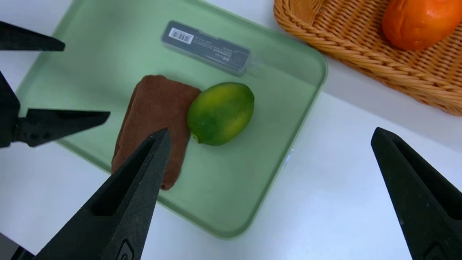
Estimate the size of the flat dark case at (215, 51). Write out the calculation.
True size ≈ 12.5 cm
Edge pixels: (164, 30), (246, 64)
Size in the image = sqrt((246 - 164)^2 + (64 - 30)^2) = 89 px
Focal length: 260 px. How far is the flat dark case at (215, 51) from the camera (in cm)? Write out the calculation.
Distance from the camera = focal length * true size / size in the image = 260 * 12.5 / 89 = 36.5 cm
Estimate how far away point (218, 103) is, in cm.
29.0
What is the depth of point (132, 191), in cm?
8.0
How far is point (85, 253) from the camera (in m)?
0.061
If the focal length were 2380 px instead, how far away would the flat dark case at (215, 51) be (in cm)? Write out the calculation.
Distance from the camera = focal length * true size / size in the image = 2380 * 12.5 / 89 = 334.3 cm
